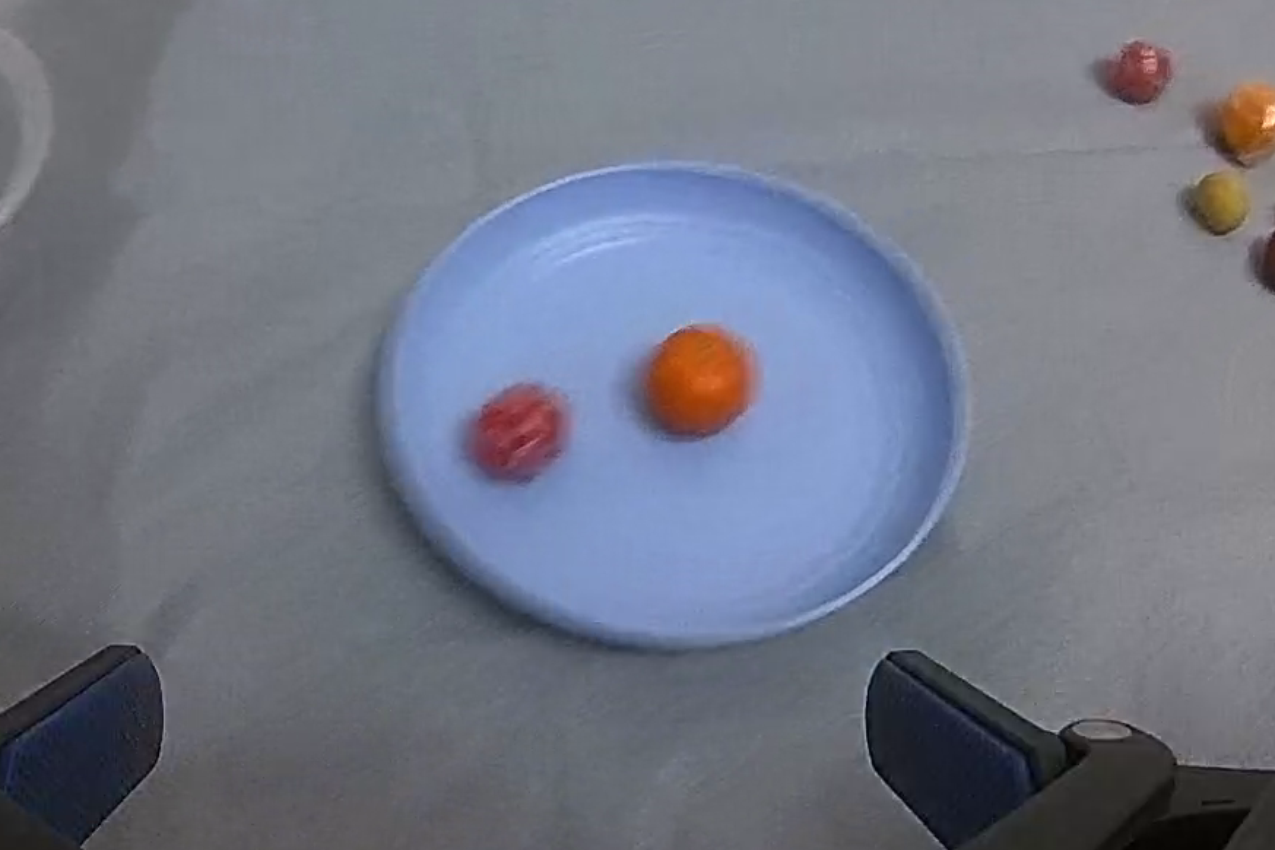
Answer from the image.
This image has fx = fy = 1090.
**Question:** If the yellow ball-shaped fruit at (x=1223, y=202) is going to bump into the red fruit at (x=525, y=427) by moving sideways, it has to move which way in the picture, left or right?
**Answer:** left

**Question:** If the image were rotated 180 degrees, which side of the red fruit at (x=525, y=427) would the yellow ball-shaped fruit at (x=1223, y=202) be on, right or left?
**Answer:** left

